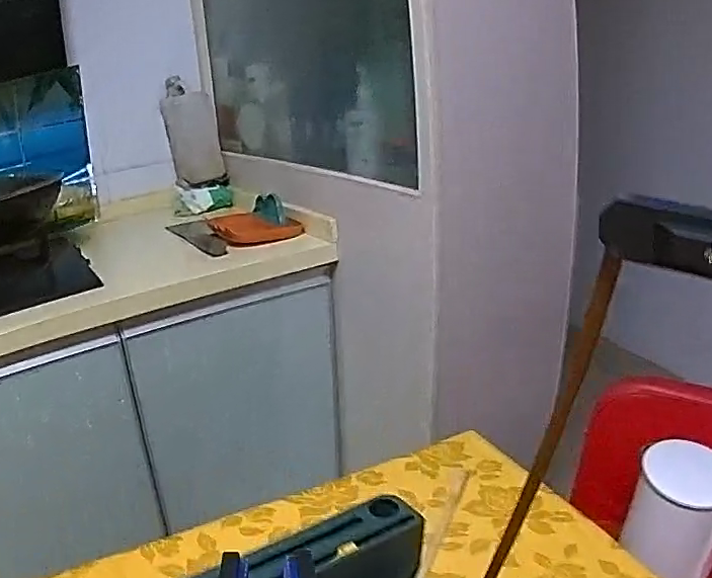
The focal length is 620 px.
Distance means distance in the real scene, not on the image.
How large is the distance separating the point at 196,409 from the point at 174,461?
104mm

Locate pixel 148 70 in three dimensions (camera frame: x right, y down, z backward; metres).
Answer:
(-0.459, -0.532, -1.352)

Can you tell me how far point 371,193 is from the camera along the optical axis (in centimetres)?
96.4

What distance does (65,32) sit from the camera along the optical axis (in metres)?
1.216

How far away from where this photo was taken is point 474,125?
0.839 metres

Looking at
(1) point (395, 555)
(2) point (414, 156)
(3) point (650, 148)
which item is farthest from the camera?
(3) point (650, 148)

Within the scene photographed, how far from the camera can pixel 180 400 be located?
3.296ft

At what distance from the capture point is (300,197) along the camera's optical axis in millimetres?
1154

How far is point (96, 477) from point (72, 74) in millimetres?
893

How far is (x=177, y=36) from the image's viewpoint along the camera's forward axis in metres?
1.369

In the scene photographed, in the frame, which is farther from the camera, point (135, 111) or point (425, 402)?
point (135, 111)

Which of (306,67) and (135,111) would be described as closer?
(306,67)

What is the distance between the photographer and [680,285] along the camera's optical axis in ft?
6.491

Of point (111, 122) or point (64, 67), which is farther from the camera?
point (111, 122)

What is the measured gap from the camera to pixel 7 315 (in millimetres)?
854

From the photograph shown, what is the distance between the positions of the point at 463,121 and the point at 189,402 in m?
0.628

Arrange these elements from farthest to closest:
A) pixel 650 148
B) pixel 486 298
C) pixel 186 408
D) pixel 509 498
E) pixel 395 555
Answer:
pixel 650 148
pixel 186 408
pixel 486 298
pixel 509 498
pixel 395 555

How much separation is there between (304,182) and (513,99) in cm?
43.1

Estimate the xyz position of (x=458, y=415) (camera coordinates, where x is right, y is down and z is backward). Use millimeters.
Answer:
(168, 199, -989)

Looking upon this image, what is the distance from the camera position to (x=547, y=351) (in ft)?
3.525

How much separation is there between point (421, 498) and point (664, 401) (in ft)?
1.431

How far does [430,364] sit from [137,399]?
472 millimetres

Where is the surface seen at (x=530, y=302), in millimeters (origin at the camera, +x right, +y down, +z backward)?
(287, 13, -1005)
